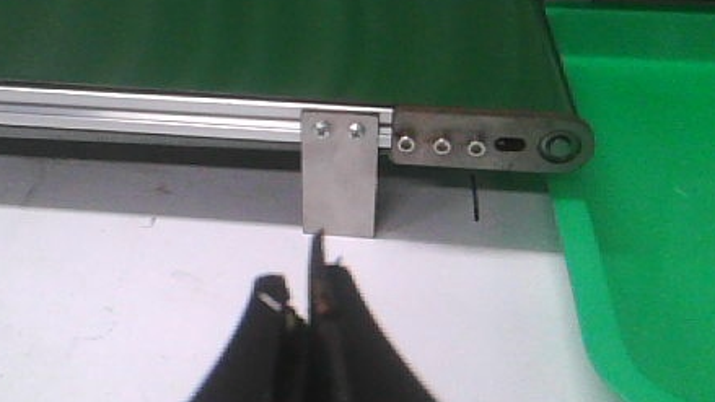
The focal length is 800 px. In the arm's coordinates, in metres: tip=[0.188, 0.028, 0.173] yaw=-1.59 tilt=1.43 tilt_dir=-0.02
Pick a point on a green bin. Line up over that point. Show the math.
Green bin: pixel (688, 230)
Spot straight below the gripper: below the picture
Error right in the picture ≈ 0.176 m
Error up in the picture ≈ 0.217 m
Picture right, in the arm's axes = (cos(yaw), sin(yaw)) = (cos(-1.59), sin(-1.59)) = (-0.019, -1.000)
Picture up, in the arm's axes = (-sin(yaw), cos(yaw)) = (1.000, -0.019)
Move = error right × picture right + error up × picture up = 0.176 × (-0.019, -1.000) + 0.217 × (1.000, -0.019) = (0.214, -0.180) m
Target = tip + move = (0.188, 0.028) + (0.214, -0.180) = (0.402, -0.152) m
Length of the move = √(0.214² + (-0.180)²) = 0.280 m
Lined up before moving (within 0.02 m)? 0.280 ≥ 0.02, so no
